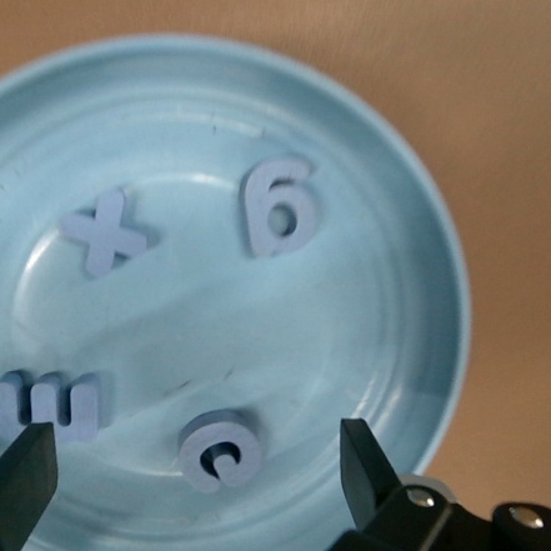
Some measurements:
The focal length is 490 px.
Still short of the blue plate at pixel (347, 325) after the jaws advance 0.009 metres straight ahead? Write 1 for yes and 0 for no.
1
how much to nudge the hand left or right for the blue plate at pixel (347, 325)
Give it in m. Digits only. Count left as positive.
-0.055
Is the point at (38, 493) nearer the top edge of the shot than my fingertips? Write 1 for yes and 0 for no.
0
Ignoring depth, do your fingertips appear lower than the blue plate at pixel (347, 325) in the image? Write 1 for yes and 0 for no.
1
